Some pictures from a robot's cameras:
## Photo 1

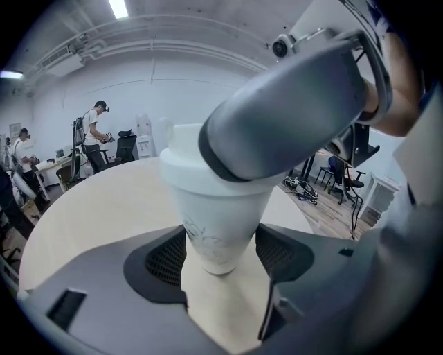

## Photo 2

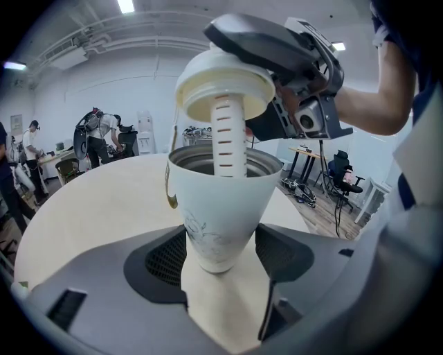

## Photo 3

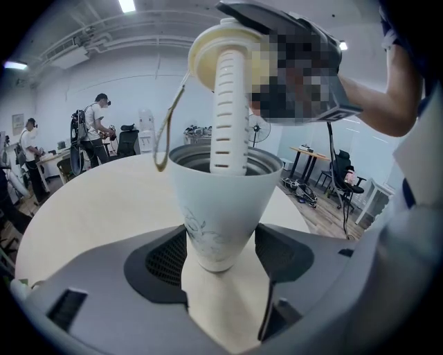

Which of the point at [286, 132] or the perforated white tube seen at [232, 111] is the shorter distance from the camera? The perforated white tube seen at [232, 111].
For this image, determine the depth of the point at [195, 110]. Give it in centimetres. Around 223.5 cm.
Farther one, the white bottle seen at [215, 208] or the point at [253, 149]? The point at [253, 149].
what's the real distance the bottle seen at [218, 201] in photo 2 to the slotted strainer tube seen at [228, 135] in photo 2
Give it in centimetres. Around 3.8 cm.
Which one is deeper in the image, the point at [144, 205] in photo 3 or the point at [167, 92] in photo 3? The point at [167, 92] in photo 3.
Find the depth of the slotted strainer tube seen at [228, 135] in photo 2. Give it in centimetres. Around 6.0 cm.
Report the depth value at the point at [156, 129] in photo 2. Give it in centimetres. Around 204.3 cm.
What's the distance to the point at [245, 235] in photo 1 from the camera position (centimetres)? Around 7.1 cm.
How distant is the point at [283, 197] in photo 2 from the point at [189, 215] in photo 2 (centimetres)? Around 33.6 cm.
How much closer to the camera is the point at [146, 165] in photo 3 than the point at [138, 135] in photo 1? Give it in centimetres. 131.9 cm.
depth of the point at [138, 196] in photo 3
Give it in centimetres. Around 26.0 cm.
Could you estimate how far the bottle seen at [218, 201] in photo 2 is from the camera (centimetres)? Around 5.1 cm.
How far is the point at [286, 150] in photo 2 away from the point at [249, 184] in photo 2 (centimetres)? Around 400.9 cm.
